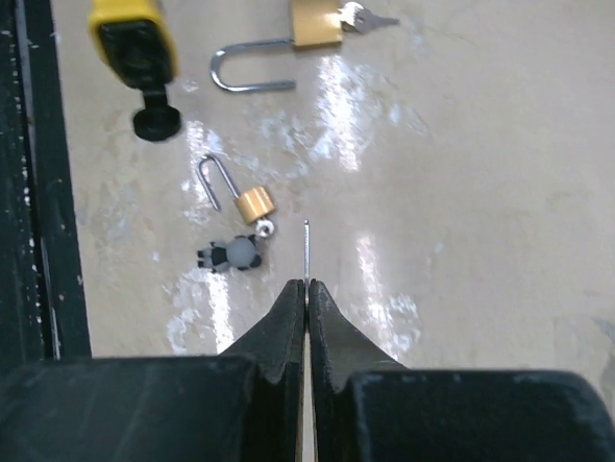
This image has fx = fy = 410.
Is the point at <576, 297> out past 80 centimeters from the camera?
No.
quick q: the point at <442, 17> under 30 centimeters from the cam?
No.
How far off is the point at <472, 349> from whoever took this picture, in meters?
Its depth is about 0.347 meters.
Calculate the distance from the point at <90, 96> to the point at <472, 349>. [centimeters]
I get 42.4 centimeters.
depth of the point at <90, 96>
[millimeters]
That's 397 millimeters.
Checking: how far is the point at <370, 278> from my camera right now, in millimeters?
It's about 360 millimeters away.
